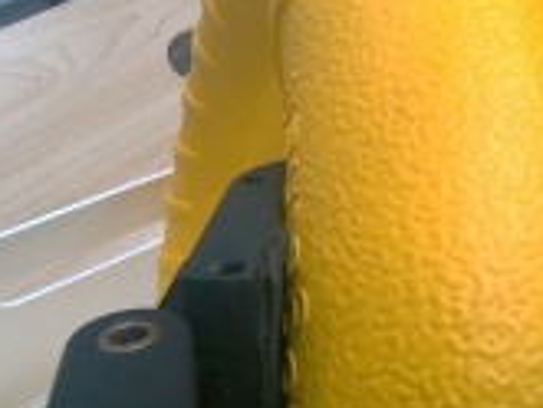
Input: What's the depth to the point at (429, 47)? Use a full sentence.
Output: The distance between the lens and the point at (429, 47) is 8.2 cm.
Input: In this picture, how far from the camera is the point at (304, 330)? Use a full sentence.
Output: The distance from the camera to the point at (304, 330) comes out to 7.9 cm.
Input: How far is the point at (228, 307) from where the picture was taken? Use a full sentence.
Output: Measured from the camera, the point at (228, 307) is 8.0 cm away.
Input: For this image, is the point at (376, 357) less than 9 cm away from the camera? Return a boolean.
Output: True
